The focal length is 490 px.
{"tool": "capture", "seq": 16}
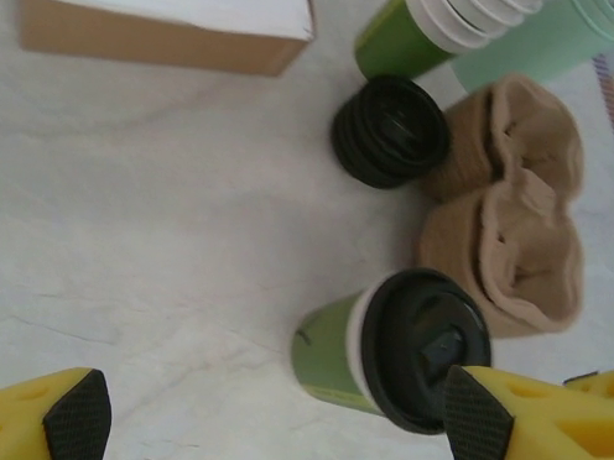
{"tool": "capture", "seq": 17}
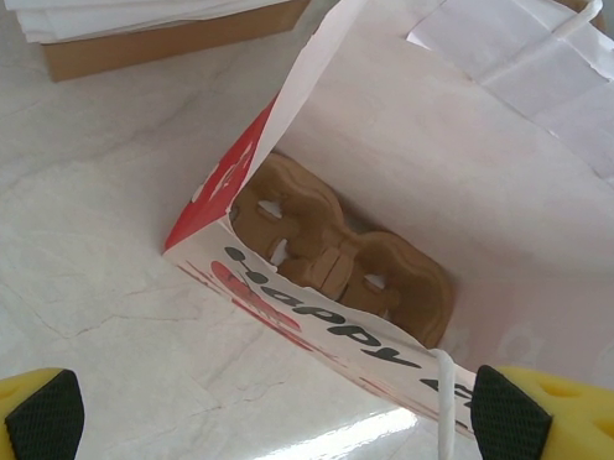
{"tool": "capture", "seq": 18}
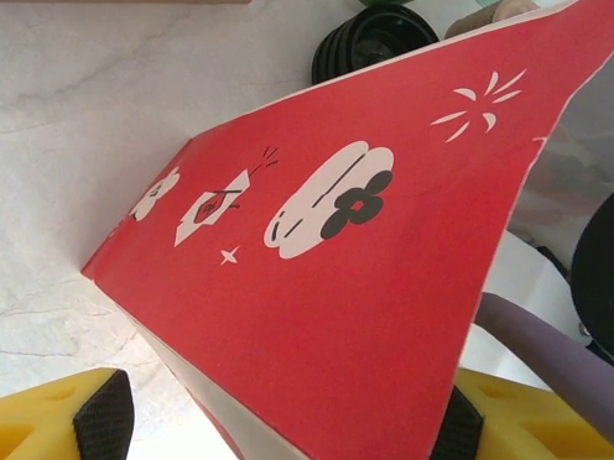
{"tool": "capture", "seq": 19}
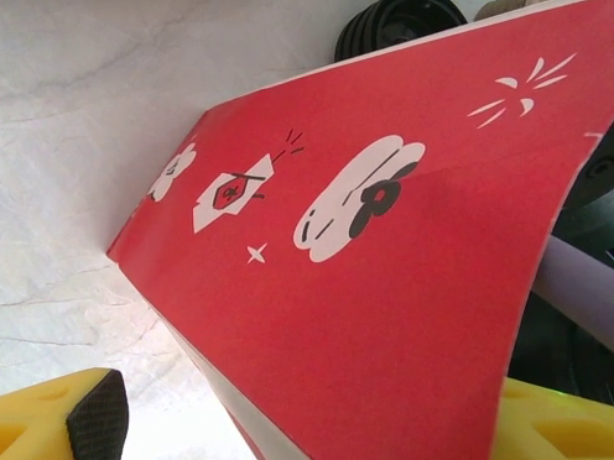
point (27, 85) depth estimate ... 24.8 cm
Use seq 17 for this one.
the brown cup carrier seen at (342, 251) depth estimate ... 36.5 cm
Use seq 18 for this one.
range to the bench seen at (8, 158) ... 25.1 cm
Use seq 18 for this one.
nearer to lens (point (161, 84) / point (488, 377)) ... Point (488, 377)
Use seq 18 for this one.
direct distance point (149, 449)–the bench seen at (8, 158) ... 19.1 cm
